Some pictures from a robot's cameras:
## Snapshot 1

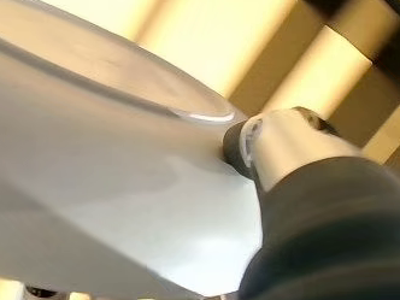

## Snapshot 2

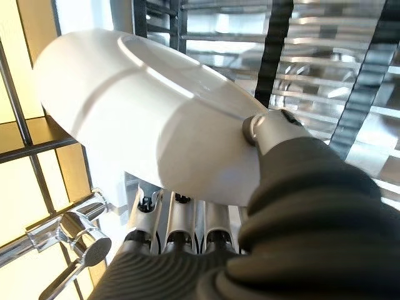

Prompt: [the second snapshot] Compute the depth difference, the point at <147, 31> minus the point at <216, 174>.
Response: The point at <147, 31> is 12.4 cm farther back.

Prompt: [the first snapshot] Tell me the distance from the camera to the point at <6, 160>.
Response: Approximately 6.8 cm.

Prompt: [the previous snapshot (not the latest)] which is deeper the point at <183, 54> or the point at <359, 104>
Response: Probably the point at <359, 104>.

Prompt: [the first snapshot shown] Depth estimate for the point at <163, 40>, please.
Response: The camera is 39.8 cm from the point at <163, 40>.

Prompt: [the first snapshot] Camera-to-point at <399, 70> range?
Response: It's 49.0 cm away.

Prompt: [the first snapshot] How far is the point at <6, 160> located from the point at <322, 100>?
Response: The distance is about 45.0 cm.

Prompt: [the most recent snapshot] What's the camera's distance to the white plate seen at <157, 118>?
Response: About 8.6 cm.

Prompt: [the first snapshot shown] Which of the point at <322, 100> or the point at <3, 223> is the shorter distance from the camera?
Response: Pretty sure it's the point at <3, 223>.

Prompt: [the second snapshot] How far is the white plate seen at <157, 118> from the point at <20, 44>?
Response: approx 29.2 cm

